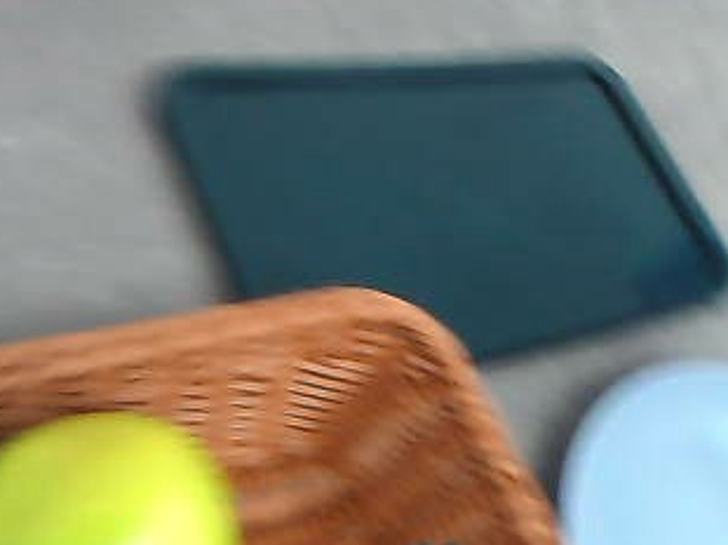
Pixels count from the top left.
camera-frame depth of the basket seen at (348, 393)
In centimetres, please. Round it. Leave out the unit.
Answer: 37
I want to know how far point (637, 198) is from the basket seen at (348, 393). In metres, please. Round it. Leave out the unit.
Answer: 0.24
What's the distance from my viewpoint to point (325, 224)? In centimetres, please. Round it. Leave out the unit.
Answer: 45
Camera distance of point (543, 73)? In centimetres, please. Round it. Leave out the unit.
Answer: 57
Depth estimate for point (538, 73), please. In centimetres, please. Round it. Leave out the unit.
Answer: 57
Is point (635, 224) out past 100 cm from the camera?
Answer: nope
